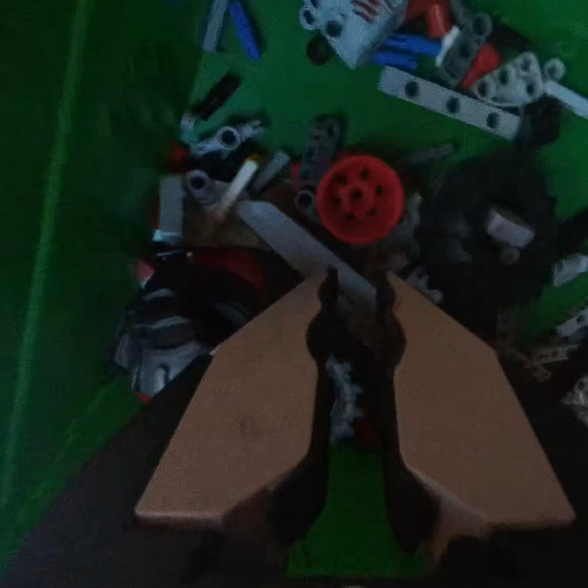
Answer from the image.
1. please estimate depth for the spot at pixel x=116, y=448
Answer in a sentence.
In camera coordinates, the spot at pixel x=116, y=448 has a depth of 7.8 cm.
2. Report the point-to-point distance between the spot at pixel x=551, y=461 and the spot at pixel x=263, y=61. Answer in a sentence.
The segment joining the spot at pixel x=551, y=461 and the spot at pixel x=263, y=61 has a length of 14.1 cm.
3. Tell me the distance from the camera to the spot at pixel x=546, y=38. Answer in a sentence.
The spot at pixel x=546, y=38 is at a depth of 13.1 cm.
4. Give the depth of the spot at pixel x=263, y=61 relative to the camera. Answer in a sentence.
Looking through the camera, the spot at pixel x=263, y=61 is about 14.7 cm away.
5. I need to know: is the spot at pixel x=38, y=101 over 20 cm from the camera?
No
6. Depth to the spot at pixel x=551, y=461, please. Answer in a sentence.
Looking through the camera, the spot at pixel x=551, y=461 is about 6.5 cm away.
